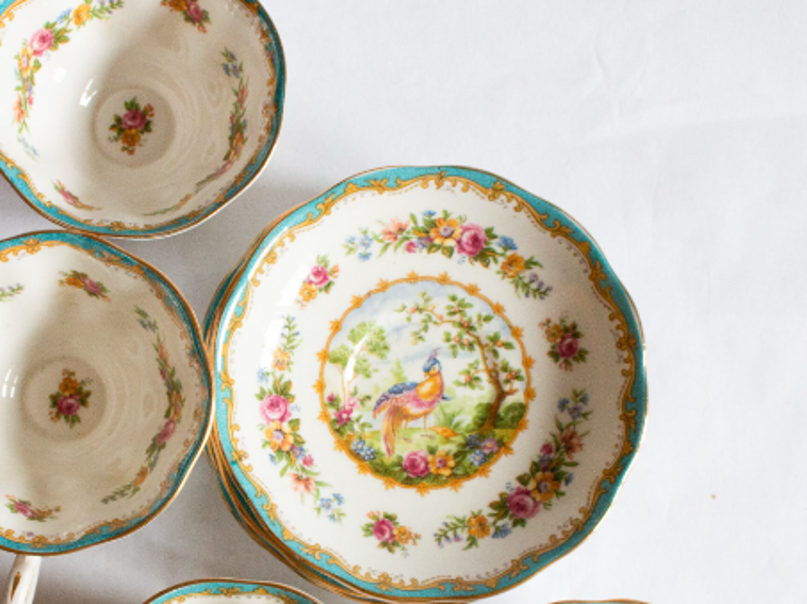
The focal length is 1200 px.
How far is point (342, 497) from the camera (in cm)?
37.4
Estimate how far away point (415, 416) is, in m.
0.378
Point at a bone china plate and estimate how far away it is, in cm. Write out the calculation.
Pixel: (426, 385)
Opposite edges: (277, 221), (572, 546)
Span in the image = √((572 − 277)² + (546 − 221)²) = 439 px
Real span ≈ 13.7 cm
Distance = focal length × real span ÷ span in the image = 1200 × 13.7 ÷ 439 = 37.4 cm
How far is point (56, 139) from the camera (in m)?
0.383
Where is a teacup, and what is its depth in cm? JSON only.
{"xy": [48, 396], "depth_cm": 38.1}
